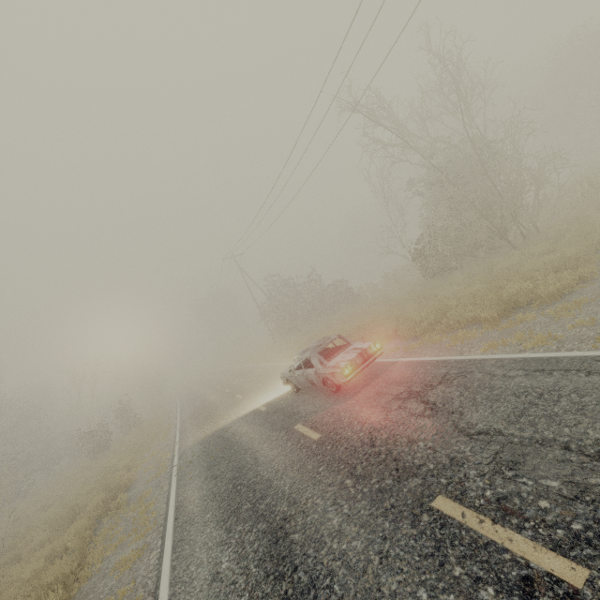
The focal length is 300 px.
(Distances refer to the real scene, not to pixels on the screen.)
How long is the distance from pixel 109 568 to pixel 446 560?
7966 mm

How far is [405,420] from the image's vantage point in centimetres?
564

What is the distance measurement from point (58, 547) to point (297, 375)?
9.04m

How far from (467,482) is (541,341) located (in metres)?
3.99

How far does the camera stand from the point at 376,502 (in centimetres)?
410

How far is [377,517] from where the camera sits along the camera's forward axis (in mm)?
3873

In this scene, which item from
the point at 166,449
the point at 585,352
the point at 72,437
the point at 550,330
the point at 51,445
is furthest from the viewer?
the point at 72,437

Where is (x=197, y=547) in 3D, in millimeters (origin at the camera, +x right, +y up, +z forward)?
(-1877, -4533, 5484)

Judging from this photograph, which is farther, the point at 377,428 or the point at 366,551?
the point at 377,428

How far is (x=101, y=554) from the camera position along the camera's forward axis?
301 inches

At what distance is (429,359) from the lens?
26.2ft

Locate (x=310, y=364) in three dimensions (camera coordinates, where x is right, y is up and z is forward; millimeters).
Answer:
(363, -2161, 10094)

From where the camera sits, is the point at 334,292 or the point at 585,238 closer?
the point at 585,238

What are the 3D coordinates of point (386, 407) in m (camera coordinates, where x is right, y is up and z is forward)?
(1.88, -2.33, 6.52)

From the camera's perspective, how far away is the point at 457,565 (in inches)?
112

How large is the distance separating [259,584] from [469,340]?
23.6 ft

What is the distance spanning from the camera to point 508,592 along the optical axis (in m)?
2.45

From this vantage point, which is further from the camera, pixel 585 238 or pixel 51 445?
pixel 51 445

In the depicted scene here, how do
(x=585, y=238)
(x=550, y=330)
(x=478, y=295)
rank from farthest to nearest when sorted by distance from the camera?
(x=585, y=238) > (x=478, y=295) > (x=550, y=330)
